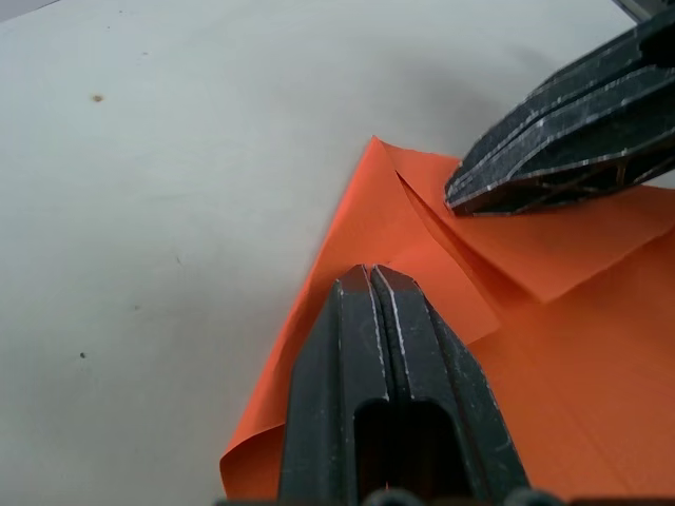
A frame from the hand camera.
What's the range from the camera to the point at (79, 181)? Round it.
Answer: 4 in
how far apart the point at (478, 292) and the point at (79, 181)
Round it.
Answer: 4 in
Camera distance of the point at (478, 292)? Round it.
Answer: 4 in
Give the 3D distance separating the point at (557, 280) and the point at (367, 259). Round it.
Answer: 2 in
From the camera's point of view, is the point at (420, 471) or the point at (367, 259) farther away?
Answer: the point at (367, 259)
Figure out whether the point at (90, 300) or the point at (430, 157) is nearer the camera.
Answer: the point at (90, 300)
